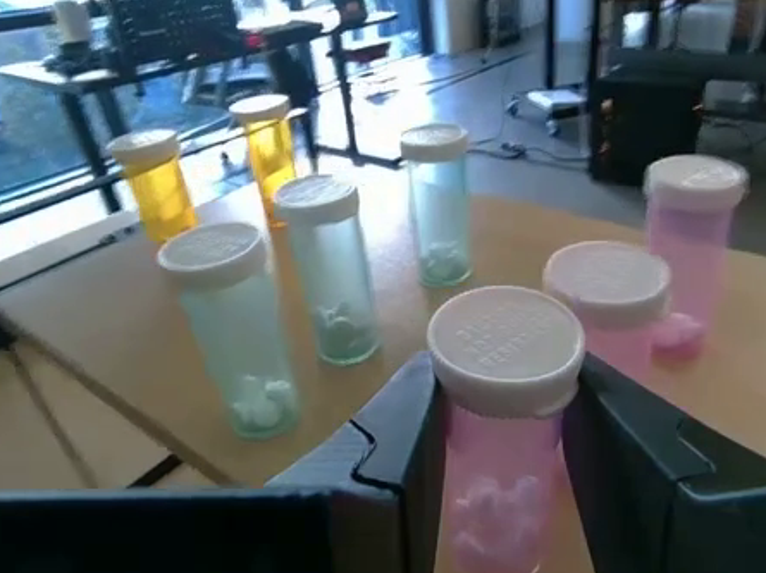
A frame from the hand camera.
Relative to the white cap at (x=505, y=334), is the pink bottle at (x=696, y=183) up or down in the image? up
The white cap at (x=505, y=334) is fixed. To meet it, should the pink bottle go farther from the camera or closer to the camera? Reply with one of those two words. closer
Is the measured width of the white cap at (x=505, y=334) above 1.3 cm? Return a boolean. True
